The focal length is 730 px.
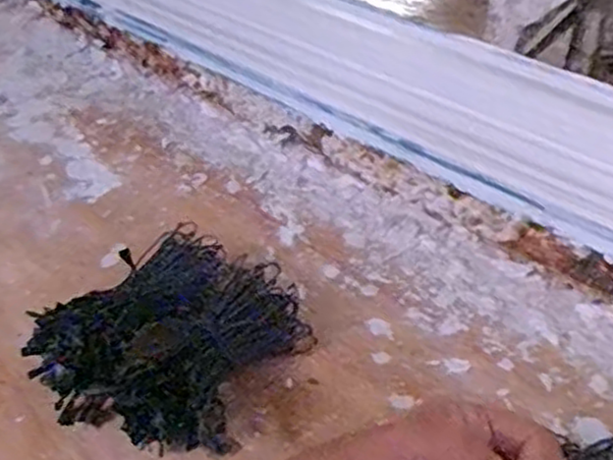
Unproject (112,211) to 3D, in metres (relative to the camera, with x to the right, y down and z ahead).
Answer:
(-0.171, -0.016, 0.632)

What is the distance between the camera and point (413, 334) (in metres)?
0.541

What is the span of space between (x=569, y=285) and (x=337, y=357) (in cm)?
19.2

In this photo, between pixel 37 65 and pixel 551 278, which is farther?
pixel 37 65

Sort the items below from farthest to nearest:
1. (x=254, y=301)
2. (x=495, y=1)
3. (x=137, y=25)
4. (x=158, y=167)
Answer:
(x=495, y=1), (x=137, y=25), (x=158, y=167), (x=254, y=301)

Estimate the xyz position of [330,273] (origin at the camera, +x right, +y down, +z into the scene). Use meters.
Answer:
(0.019, 0.035, 0.583)

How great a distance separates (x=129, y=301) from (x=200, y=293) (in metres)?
0.050

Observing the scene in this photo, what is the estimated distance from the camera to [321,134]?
0.681 meters

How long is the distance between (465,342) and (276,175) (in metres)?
0.234

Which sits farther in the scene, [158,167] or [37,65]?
[37,65]

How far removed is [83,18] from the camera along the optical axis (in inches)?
31.98

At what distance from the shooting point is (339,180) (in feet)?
2.169

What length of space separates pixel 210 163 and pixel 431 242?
219 millimetres

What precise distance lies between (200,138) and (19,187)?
0.176m

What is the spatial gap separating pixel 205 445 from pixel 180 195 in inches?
10.08

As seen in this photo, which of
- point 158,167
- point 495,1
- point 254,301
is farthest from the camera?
point 495,1

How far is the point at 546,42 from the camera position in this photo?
2053 millimetres

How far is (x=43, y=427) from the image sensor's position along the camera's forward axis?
478mm

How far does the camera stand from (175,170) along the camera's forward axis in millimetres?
675

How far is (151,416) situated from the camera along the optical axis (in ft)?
1.499

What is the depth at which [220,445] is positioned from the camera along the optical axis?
472 millimetres

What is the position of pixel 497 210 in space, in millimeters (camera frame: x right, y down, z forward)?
(151, -15, 588)

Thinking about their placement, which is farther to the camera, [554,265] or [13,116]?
[13,116]
